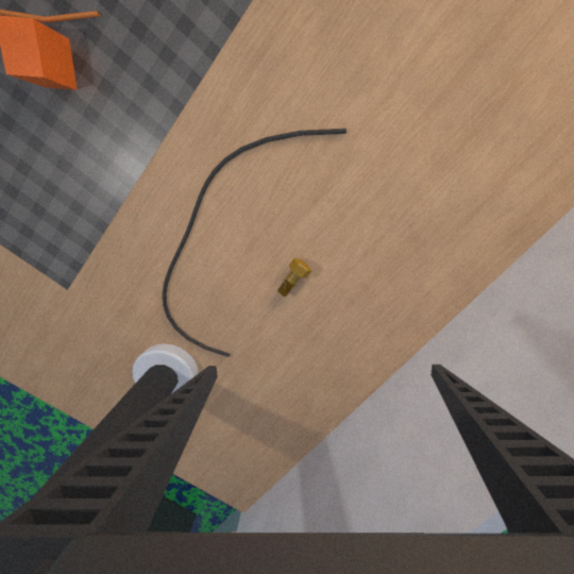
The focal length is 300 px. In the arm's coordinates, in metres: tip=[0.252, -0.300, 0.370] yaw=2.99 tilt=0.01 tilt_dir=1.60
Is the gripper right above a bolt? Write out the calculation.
Bolt: pixel (293, 275)
Spot straight below the gripper: (321, 249)
Gap right in the picture ≈ -0.036 m
Gap up in the picture ≈ -0.030 m
Picture right, in the arm's axes = (cos(yaw), sin(yaw)) = (cos(2.99), sin(2.99)) = (-0.989, 0.151)
Picture up, in the arm's axes = (-sin(yaw), cos(yaw)) = (-0.151, -0.989)
Move = gap right × picture right + gap up × picture up = -0.036 × (-0.989, 0.151) + (-0.030) × (-0.151, -0.989) = (0.040, 0.024) m
New position = tip + move = (0.252, -0.300) + (0.040, 0.024) = (0.292, -0.276) m
Length of the move = √(0.040² + 0.024²) = 0.047 m
Lined up (within 0.02 m)? 0.047 ≥ 0.02, so no
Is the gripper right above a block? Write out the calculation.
Block: pixel (35, 52)
Spot straight below the gripper: (321, 249)
Gap right in the picture ≈ -0.277 m
Gap up in the picture ≈ 0.208 m
Picture right, in the arm's axes = (cos(yaw), sin(yaw)) = (cos(2.99), sin(2.99)) = (-0.989, 0.151)
Picture up, in the arm's axes = (-sin(yaw), cos(yaw)) = (-0.151, -0.989)
Move = gap right × picture right + gap up × picture up = -0.277 × (-0.989, 0.151) + 0.208 × (-0.151, -0.989) = (0.243, -0.248) m
New position = tip + move = (0.252, -0.300) + (0.243, -0.248) = (0.495, -0.548) m
Length of the move = √(0.243² + (-0.248)²) = 0.347 m
Lined up (within 0.02 m)? 0.347 ≥ 0.02, so no
